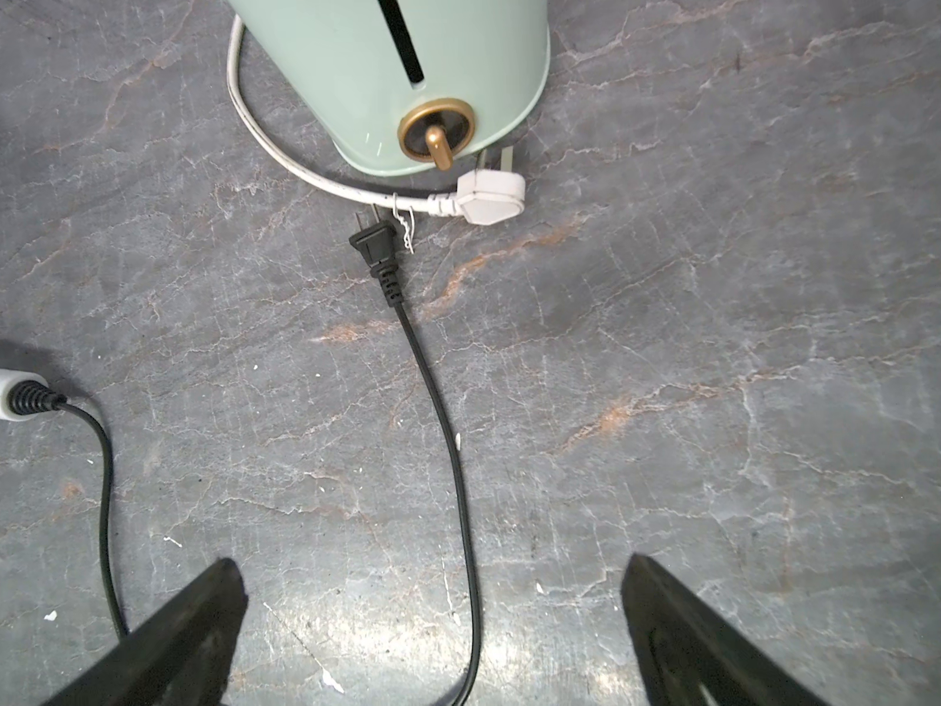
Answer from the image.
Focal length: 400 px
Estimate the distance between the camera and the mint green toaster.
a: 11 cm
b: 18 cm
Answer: b: 18 cm
